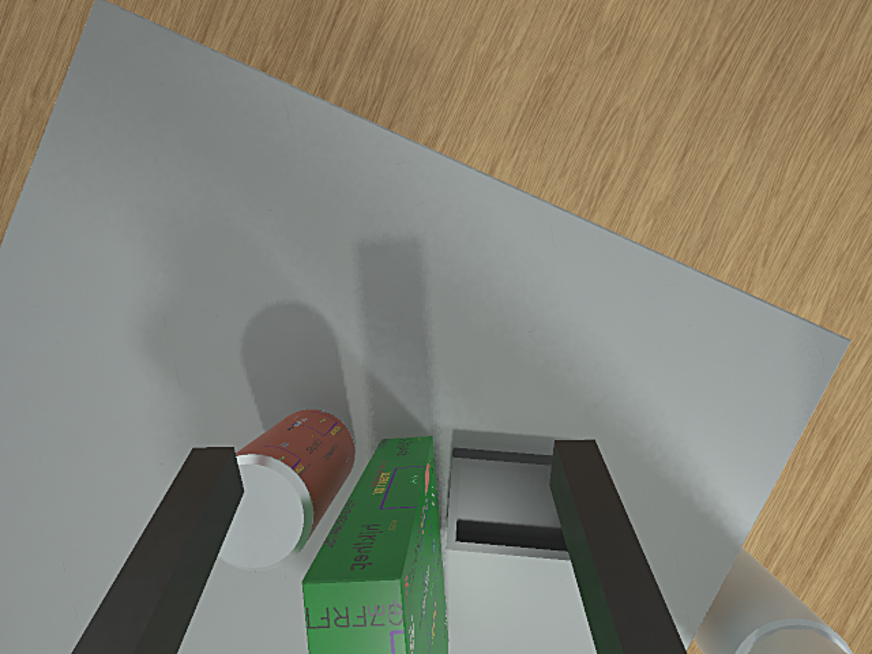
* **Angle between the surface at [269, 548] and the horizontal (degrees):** 0 degrees
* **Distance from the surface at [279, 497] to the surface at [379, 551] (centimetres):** 8.6 centimetres
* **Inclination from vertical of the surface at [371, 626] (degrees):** 90 degrees
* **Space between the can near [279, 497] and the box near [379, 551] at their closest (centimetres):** 2.0 centimetres
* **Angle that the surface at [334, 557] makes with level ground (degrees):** 90 degrees
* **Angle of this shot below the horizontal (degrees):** 85 degrees
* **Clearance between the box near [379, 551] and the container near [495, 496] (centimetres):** 0.5 centimetres
